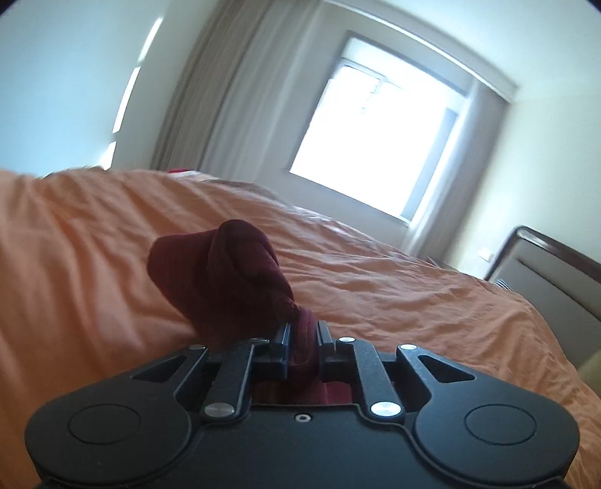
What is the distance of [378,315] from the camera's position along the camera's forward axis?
514mm

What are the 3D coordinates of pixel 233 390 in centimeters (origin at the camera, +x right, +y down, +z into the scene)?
(-1.8, 3.8, 6.6)

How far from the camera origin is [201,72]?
7.460 ft

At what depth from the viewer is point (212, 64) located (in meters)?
2.259

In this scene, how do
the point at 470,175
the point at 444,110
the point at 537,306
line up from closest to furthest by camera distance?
the point at 537,306 < the point at 470,175 < the point at 444,110

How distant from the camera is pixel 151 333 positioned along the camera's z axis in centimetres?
25.5

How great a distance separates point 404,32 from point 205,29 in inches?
76.10

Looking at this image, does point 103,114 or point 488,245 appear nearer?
point 103,114

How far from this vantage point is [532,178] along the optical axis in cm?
168.6

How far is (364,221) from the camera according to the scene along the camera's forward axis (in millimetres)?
2876

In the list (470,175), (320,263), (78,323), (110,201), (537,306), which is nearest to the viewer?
(78,323)

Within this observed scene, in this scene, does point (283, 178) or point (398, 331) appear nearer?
point (398, 331)

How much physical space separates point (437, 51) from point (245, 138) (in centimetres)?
213.4

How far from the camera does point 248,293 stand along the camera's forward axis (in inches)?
6.07

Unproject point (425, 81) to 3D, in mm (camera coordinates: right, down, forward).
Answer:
(1373, -1839, 2562)

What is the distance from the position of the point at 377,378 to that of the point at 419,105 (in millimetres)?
3563

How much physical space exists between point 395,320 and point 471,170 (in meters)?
2.664

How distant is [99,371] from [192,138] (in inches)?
107.66

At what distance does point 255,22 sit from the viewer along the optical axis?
2131 millimetres

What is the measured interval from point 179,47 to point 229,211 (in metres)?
2.344

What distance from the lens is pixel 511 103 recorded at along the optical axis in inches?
83.98

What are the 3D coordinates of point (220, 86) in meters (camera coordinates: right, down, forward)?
(-0.769, -1.522, 2.347)

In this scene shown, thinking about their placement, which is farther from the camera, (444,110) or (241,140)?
(444,110)
